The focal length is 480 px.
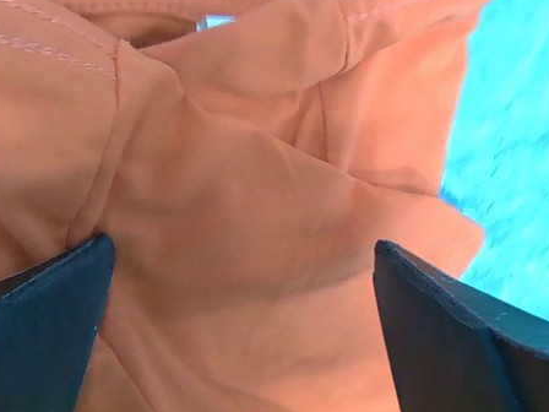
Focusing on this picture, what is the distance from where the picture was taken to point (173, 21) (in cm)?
14.6

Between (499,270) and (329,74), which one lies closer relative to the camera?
(329,74)

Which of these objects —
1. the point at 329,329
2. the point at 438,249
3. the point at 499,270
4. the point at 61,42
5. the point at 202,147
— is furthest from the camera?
the point at 499,270

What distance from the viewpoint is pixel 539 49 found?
0.236m

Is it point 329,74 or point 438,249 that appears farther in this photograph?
point 438,249

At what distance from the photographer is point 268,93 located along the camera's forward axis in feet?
0.499

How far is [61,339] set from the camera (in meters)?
0.115

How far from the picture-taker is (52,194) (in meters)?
0.124

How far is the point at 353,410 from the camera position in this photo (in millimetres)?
196

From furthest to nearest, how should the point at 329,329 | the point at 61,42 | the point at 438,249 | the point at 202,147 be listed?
the point at 438,249 → the point at 329,329 → the point at 202,147 → the point at 61,42

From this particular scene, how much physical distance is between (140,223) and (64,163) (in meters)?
0.029

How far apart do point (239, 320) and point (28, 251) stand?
71 millimetres

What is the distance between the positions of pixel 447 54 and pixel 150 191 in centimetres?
12.9

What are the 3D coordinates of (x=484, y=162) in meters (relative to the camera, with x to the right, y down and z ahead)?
(0.101, -0.021, 0.232)

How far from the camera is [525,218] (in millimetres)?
257

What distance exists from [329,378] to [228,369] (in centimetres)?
4.1

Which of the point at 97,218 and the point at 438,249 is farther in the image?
the point at 438,249

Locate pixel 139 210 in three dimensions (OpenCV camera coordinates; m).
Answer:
(-0.040, 0.001, 0.139)

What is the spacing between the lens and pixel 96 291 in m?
0.138

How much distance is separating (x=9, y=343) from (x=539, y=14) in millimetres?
257

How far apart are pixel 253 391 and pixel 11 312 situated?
102 millimetres

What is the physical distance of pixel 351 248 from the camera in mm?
176

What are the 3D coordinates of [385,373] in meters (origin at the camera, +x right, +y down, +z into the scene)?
(0.045, 0.068, 0.197)
